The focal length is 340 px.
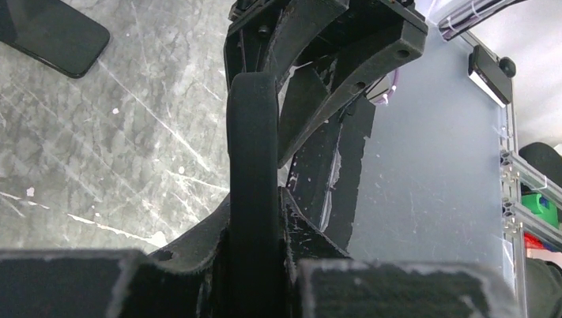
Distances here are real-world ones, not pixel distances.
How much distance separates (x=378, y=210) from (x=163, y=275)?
51.5 cm

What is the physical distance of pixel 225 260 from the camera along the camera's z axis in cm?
8.3

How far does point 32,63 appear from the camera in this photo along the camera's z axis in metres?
0.335

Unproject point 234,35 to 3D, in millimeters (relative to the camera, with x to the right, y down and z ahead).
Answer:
(-30, -80, 217)

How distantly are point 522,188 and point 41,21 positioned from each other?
964 mm

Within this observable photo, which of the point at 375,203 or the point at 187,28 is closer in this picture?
the point at 187,28

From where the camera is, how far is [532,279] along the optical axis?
74.2 centimetres

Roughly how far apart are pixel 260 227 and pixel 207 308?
0.079 ft

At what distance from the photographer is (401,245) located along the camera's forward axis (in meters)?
0.534

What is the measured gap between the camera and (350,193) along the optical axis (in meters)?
0.503

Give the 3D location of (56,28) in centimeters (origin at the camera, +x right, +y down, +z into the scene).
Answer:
(-23.6, -13.7, 34.9)

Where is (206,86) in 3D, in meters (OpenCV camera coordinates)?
(-0.094, -0.092, 0.430)

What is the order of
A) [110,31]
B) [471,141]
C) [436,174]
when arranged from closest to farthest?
1. [110,31]
2. [436,174]
3. [471,141]

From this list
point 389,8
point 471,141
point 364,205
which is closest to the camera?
point 389,8

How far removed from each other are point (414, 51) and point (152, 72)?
1.033ft

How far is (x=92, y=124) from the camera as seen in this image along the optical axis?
0.350 m

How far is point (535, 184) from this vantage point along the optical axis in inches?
31.22

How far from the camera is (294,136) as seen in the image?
22.2 centimetres

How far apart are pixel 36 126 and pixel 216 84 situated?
0.203 m

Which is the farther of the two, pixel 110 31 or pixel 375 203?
pixel 375 203

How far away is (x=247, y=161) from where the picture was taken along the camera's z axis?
8.4cm

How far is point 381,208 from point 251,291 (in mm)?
479

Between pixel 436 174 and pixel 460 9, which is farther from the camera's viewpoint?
pixel 460 9
